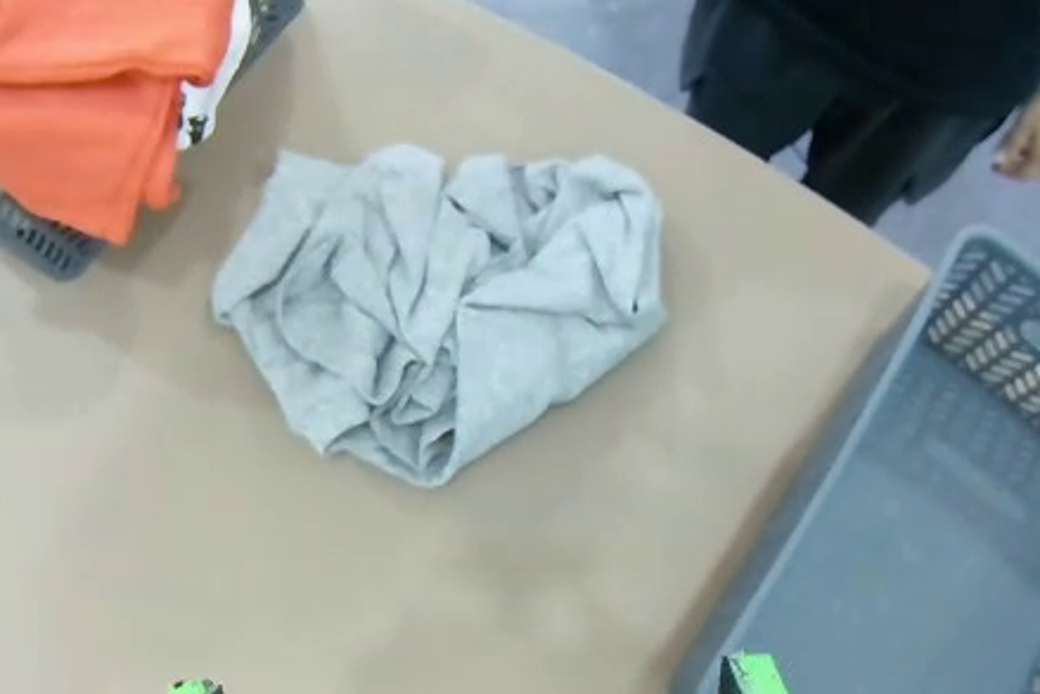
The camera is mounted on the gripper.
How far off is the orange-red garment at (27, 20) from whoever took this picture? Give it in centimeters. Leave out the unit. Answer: 34.3
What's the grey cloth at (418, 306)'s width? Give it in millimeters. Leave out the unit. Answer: 267
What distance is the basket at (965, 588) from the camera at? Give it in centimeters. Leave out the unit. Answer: 47.9
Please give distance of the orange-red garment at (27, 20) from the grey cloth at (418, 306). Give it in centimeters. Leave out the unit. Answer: 26.5
